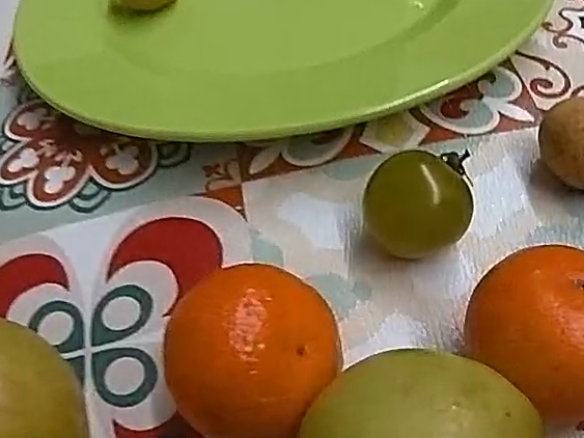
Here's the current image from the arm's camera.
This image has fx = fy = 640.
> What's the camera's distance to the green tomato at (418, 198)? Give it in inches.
Approx. 6.2 inches.
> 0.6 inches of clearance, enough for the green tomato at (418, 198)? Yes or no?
No.
